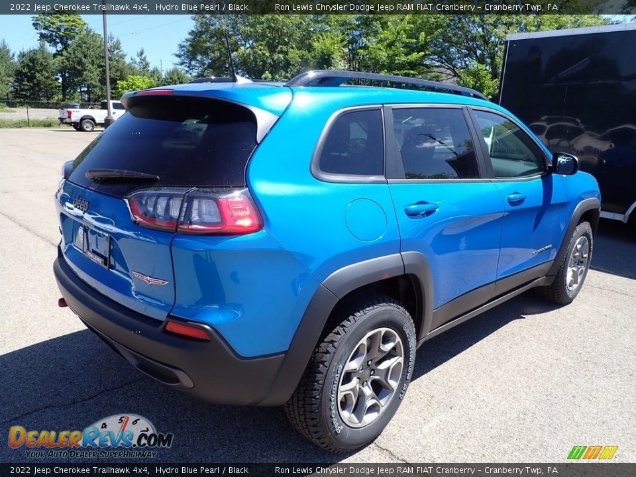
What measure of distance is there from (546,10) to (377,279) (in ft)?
72.9

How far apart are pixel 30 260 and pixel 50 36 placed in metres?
68.5

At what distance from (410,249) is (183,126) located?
1268 millimetres

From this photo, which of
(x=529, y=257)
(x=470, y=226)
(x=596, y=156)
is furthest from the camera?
(x=596, y=156)

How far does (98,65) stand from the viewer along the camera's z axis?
55.4m

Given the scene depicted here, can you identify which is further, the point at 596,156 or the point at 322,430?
the point at 596,156

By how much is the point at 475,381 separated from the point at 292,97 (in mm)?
2140

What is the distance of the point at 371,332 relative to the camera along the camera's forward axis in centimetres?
240

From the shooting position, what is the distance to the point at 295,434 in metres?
2.61

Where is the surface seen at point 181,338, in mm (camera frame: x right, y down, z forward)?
(-544, 399, 1944)

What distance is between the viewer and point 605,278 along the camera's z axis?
17.6ft

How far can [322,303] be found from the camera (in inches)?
83.9

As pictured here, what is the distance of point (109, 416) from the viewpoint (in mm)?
2678

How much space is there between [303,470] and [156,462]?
2.36ft

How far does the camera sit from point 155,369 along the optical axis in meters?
2.09

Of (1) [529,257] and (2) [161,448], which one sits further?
(1) [529,257]

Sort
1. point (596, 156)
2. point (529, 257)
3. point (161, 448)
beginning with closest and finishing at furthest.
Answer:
point (161, 448)
point (529, 257)
point (596, 156)

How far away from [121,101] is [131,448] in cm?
185

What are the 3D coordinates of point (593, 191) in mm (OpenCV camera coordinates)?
(2530, -434, 4480)

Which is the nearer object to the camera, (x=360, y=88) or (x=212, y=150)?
(x=212, y=150)

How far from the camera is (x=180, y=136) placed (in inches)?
89.1

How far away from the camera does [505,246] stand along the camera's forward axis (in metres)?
3.36

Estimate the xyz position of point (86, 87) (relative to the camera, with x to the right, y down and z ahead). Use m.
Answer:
(-27.06, -17.69, 57.12)
